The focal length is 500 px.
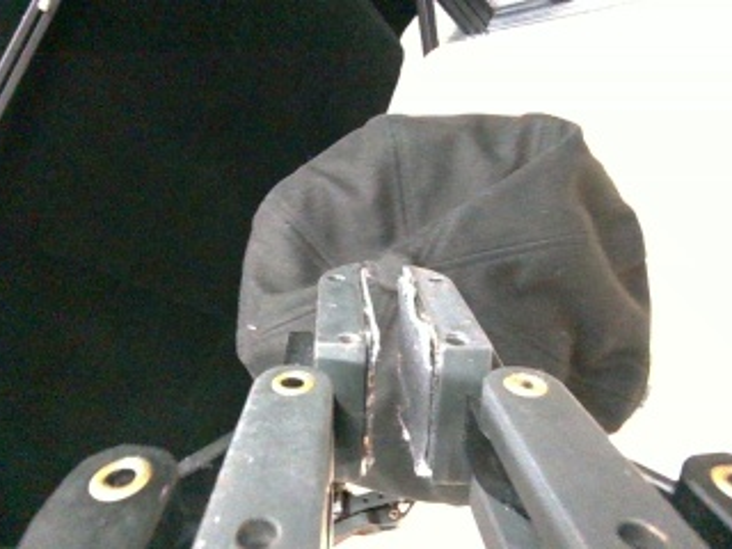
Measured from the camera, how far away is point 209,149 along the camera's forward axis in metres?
1.14

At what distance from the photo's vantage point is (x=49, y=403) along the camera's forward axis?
1.09m

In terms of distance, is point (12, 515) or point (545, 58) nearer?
point (545, 58)

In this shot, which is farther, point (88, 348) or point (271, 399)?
point (88, 348)

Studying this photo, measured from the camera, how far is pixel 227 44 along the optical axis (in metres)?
1.10

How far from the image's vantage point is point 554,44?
22.01 inches

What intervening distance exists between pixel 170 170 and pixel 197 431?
2.364 feet

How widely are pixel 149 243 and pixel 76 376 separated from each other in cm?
35.4

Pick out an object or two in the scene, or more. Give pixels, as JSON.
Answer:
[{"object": "cap", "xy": [492, 216]}]

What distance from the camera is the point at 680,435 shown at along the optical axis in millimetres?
338

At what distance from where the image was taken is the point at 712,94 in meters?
0.40

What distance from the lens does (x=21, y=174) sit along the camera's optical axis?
927mm

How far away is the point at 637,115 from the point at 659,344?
0.21m

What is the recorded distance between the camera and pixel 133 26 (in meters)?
0.98

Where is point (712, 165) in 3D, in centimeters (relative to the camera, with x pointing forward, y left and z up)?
(38.0, -25.5, 8.0)

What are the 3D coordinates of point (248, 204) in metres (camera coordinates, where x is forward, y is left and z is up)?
(1.243, 0.300, 0.177)

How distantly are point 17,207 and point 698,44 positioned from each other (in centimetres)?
109.6

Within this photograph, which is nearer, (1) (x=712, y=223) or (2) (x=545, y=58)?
(1) (x=712, y=223)
